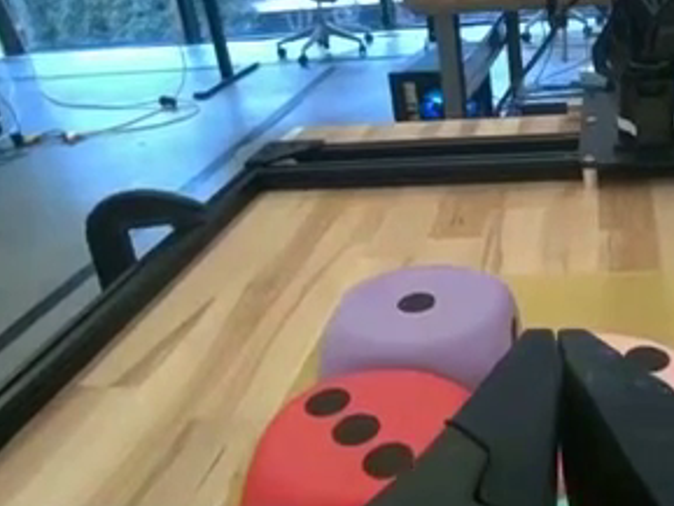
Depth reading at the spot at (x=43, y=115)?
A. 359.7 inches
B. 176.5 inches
B

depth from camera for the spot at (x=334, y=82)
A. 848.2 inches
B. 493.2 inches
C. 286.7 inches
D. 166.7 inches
D

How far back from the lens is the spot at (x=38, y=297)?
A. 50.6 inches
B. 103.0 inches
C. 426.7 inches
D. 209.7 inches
B

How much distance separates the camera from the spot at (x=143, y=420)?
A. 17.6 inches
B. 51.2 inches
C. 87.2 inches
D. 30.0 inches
A

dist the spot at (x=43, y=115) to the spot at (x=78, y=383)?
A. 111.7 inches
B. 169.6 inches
B

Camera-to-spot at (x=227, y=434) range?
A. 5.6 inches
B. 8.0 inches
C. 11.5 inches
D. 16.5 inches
D

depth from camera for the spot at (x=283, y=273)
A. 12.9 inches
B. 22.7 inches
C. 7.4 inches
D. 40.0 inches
B

